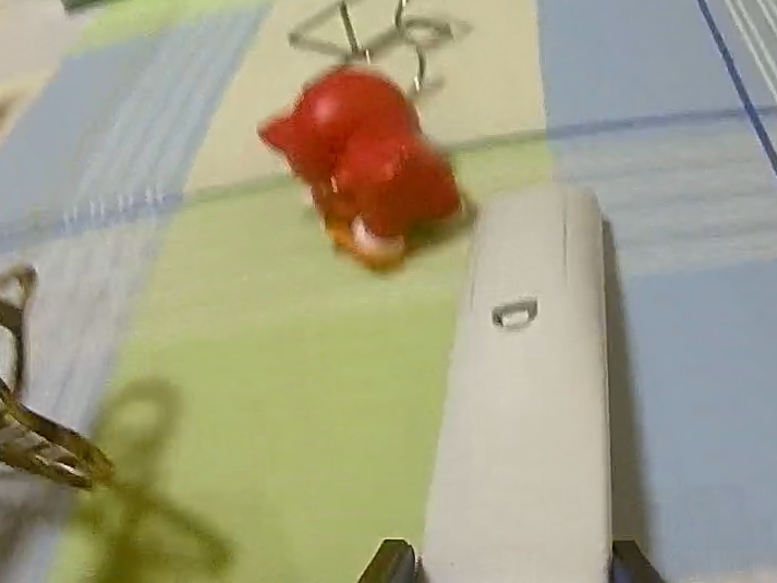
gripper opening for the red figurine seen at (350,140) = 4.3cm
